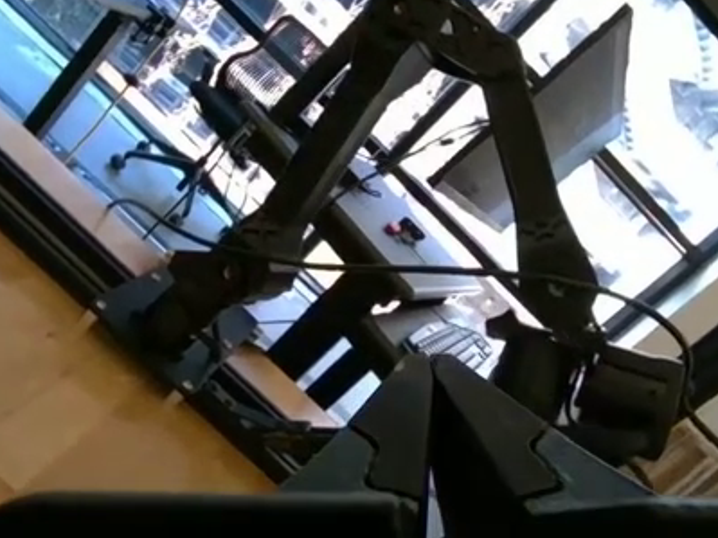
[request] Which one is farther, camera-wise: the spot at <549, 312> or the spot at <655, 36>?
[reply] The spot at <655, 36>
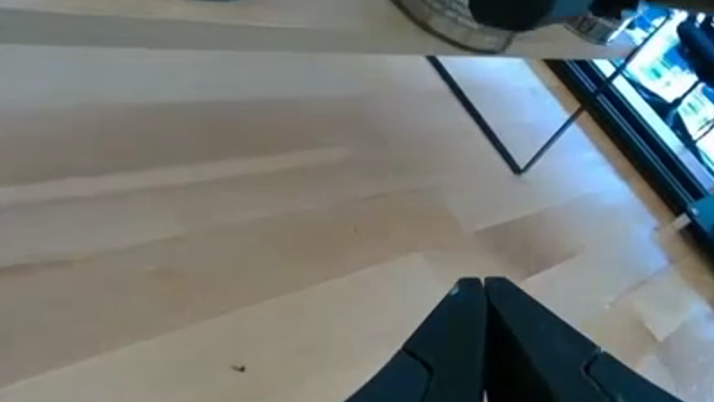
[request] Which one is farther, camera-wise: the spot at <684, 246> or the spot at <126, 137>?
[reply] The spot at <684, 246>
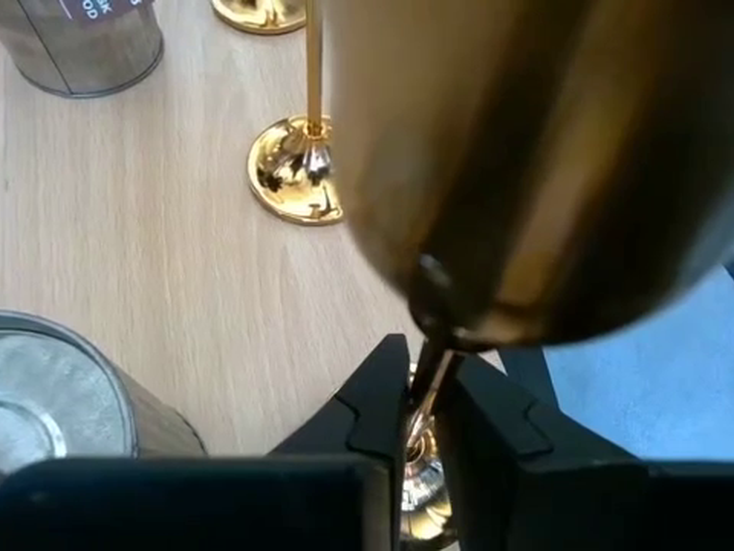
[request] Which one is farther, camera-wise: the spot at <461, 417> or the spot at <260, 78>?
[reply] The spot at <260, 78>
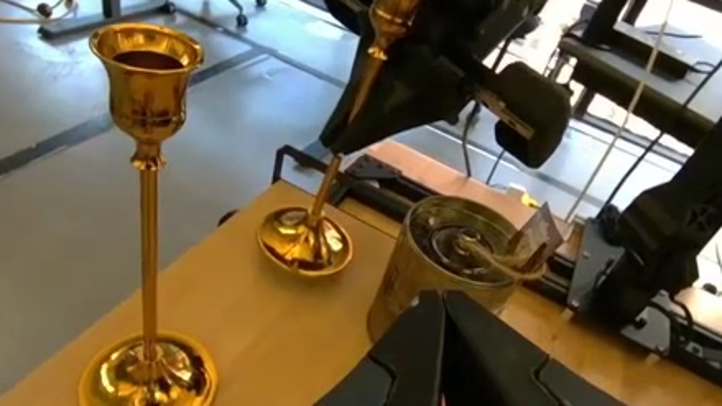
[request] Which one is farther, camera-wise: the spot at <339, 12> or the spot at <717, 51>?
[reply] The spot at <717, 51>
